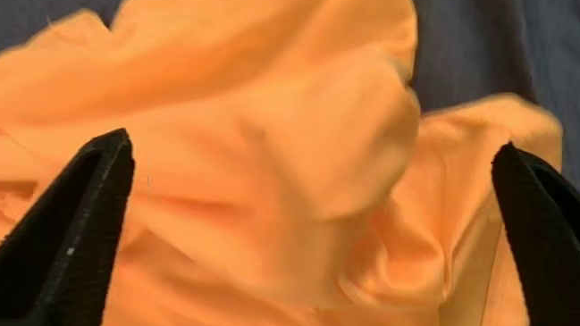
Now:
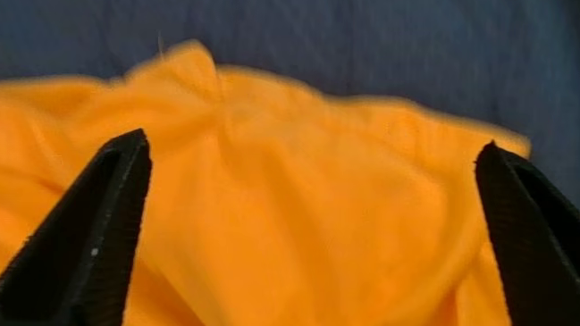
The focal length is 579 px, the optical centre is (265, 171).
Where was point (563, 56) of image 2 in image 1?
[460, 28]
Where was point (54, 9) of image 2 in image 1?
out of view
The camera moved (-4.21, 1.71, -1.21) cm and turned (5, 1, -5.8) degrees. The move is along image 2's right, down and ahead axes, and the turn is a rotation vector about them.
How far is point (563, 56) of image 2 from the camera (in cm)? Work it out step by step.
Same point in image 1: (460, 28)
Lens distortion: small
Corrected for the turn = (460, 28) rotated by (-5, -1, 5.8) degrees = (456, 101)
Parallax in x = 456 - 563 = -107 px
Pixels from centre = 456 - 265 = 191 px
Depth = (focal length * move right - pixels from centre * move ahead) / parallax = (579 * (-4.21) - 191 * (-1.21)) / (-107) = (-2437.59 - (-231.11)) / (-107) = -2206.48 / (-107) = 20.6 cm
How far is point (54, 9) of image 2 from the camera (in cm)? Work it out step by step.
Same point in image 1: out of view, so can't triangulate
Estimated depth ~ 30.3 cm
